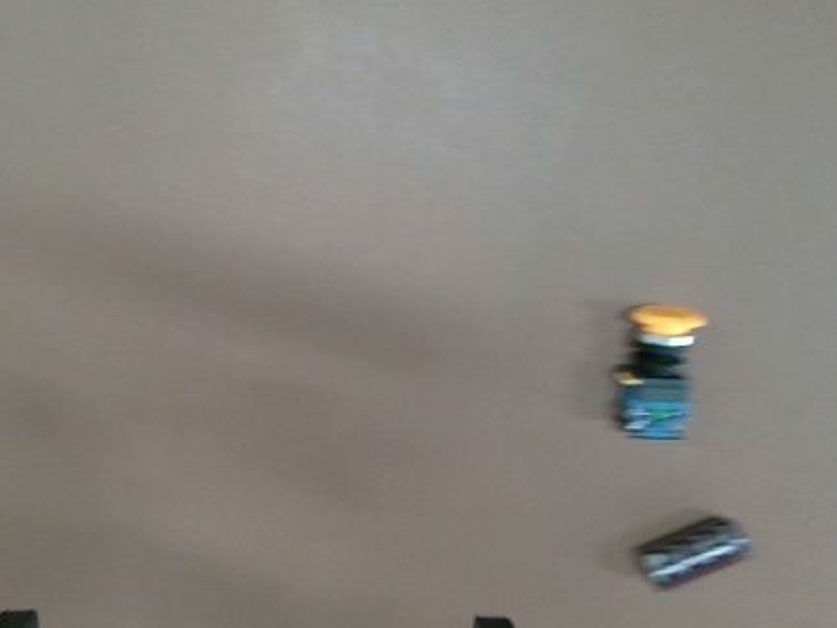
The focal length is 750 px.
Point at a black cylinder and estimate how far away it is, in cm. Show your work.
Position in the image: (695, 552)
Opposite edges: (640, 571), (743, 530)
Apparent size = sqrt((743 - 640)^2 + (571 - 530)^2) = 111 px
Real size ≈ 7.1 cm
Distance from the camera = focal length * real size / apparent size = 750 * 7.1 / 111 = 48.0 cm
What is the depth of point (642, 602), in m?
0.519
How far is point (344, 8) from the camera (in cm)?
43.3
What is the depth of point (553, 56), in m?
0.434
